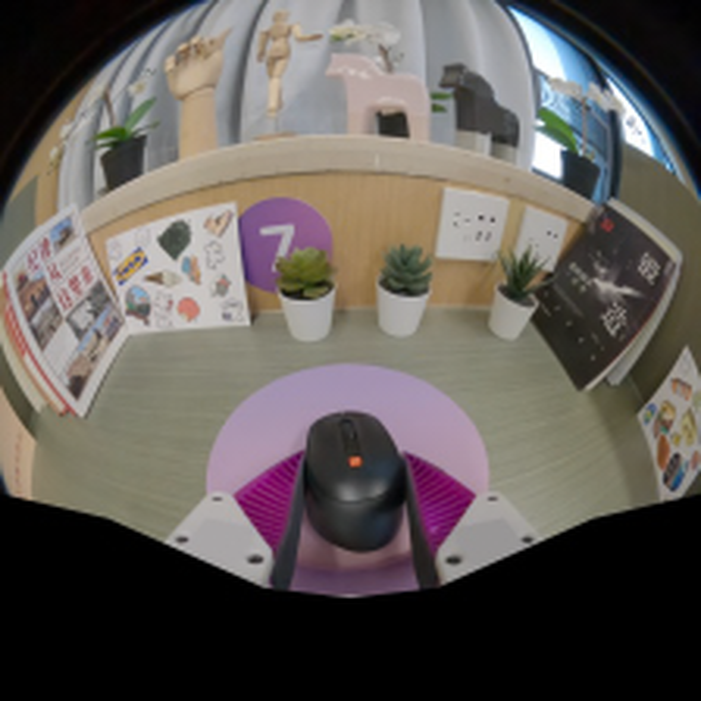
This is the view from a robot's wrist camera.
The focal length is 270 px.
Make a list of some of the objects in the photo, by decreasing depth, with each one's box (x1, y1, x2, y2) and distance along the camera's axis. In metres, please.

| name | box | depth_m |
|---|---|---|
| small potted succulent | [488, 247, 554, 341] | 0.300 |
| small potted succulent | [376, 244, 432, 338] | 0.284 |
| white power outlet | [513, 207, 566, 272] | 0.280 |
| white power outlet | [435, 188, 510, 260] | 0.279 |
| white sticker sheet | [106, 203, 250, 335] | 0.275 |
| small potted succulent | [275, 247, 335, 341] | 0.265 |
| purple round mouse pad | [207, 363, 488, 576] | 0.219 |

